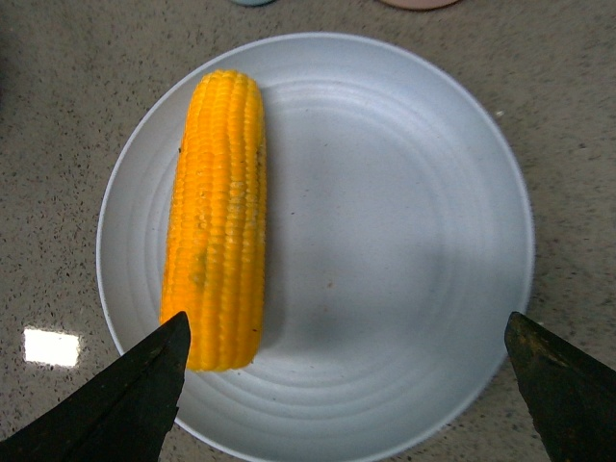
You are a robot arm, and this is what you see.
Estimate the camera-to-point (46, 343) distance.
229 mm
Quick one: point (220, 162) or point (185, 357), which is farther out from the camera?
point (220, 162)
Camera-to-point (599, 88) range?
217 mm
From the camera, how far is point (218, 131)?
190 mm
